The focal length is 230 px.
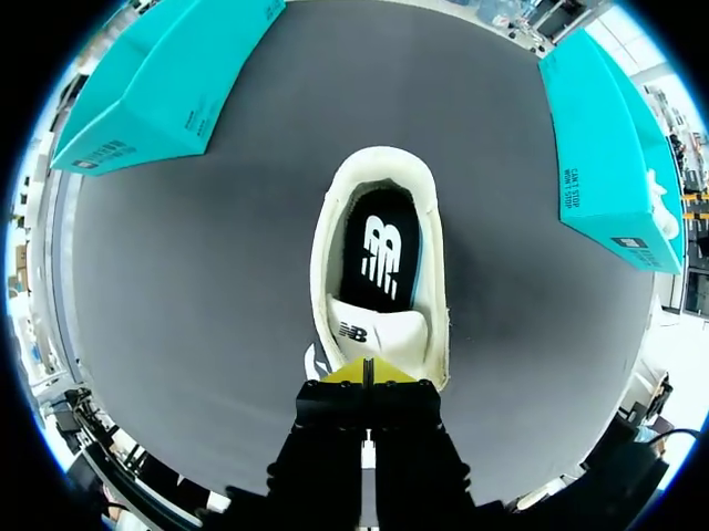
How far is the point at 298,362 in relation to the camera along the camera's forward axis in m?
0.216

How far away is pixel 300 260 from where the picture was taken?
0.675 ft

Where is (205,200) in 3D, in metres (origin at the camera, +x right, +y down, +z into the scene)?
(-0.174, -0.076, 0.193)

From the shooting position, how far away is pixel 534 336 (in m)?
0.230

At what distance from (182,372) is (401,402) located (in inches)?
12.19

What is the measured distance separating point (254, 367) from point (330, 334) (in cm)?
15.5

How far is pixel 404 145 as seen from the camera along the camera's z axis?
19.9 centimetres

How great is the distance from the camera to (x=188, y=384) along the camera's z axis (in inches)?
8.46

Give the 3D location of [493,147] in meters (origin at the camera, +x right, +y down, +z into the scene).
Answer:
(0.135, -0.137, 0.202)

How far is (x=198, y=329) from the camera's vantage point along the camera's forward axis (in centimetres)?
20.8

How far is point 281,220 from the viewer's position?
7.90 inches

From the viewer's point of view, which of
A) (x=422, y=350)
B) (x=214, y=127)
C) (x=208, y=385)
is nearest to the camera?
(x=422, y=350)

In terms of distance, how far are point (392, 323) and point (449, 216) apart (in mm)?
135

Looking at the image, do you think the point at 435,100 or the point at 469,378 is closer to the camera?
the point at 435,100

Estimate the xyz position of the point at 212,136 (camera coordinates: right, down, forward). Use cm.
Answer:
(-17.8, -15.4, 18.4)

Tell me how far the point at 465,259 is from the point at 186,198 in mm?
307

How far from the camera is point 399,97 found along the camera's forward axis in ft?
0.629

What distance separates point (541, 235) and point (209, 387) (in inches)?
17.48

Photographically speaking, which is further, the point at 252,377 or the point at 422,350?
the point at 252,377

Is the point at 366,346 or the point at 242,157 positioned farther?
the point at 242,157

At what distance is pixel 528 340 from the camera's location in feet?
0.754

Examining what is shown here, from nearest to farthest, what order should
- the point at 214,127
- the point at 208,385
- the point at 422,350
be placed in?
the point at 422,350 → the point at 214,127 → the point at 208,385

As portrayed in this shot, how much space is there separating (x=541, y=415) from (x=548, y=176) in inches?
14.30
